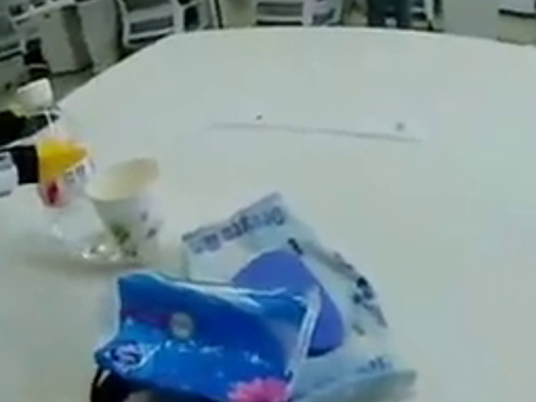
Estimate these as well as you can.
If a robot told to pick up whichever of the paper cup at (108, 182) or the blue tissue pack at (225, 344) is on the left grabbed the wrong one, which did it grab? the blue tissue pack
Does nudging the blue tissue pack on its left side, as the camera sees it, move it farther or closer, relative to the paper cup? farther
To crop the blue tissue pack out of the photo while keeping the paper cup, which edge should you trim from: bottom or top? bottom
